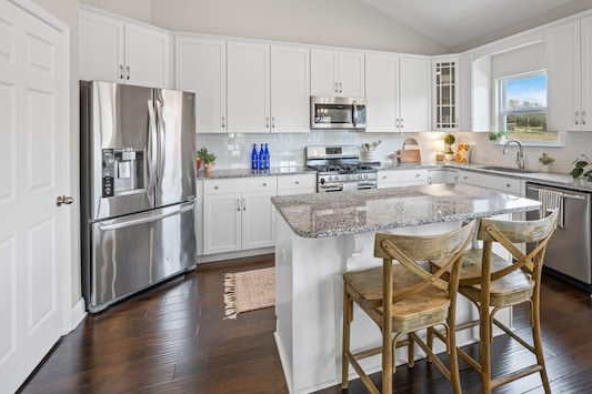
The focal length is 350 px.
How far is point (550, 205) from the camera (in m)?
3.240
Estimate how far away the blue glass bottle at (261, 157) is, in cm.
453.9
